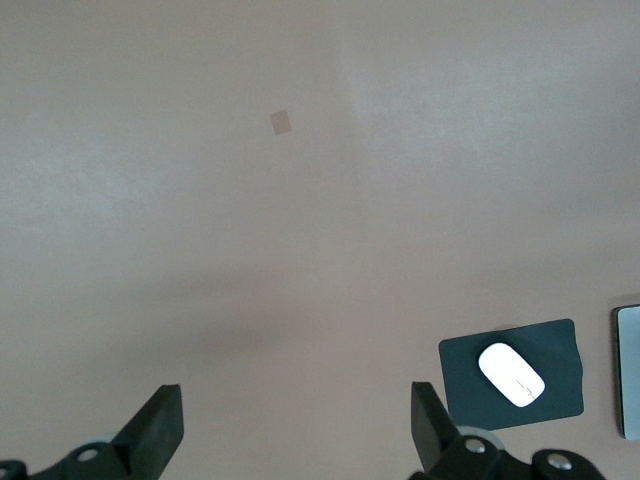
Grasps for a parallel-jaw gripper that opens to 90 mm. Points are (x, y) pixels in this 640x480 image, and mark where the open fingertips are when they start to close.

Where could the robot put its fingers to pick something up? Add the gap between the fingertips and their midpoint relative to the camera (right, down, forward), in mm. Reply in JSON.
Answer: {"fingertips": [[488, 387], [526, 353]], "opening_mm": 76, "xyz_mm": [277, 190, 580]}

